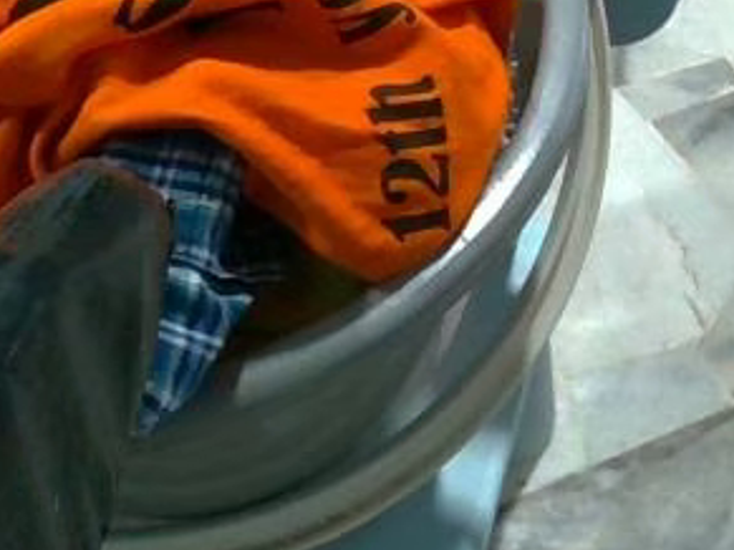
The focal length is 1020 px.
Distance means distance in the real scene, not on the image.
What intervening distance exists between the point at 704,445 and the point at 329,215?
27.31 inches

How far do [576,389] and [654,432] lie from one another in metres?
0.07

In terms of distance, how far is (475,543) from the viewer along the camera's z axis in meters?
0.57

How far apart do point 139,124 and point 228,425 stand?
8.3 cm

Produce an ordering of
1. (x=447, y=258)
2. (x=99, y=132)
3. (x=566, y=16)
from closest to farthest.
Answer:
(x=99, y=132), (x=447, y=258), (x=566, y=16)

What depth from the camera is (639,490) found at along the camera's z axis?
848mm

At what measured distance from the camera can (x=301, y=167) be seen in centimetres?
25.2

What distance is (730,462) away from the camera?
2.804 ft

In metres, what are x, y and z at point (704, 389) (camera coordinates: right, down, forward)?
(0.297, 0.101, 0.888)

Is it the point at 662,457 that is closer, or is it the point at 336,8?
the point at 336,8

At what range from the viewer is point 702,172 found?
1.00 m

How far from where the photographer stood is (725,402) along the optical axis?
2.890 ft

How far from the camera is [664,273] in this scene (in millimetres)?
946

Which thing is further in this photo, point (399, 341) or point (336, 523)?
point (336, 523)

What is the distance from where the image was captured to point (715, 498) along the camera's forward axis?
0.84 meters

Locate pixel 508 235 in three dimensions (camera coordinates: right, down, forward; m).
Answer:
(0.041, -0.011, 0.290)

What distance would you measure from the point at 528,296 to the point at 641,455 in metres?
0.53

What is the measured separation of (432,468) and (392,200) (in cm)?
15.1

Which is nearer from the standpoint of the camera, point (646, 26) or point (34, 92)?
point (34, 92)

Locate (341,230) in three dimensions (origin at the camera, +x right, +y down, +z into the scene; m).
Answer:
(-0.006, -0.011, 0.259)

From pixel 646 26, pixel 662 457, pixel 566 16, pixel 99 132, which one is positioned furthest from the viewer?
pixel 662 457

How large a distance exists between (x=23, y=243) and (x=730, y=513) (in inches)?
33.27

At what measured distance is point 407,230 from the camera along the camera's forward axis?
26.9cm
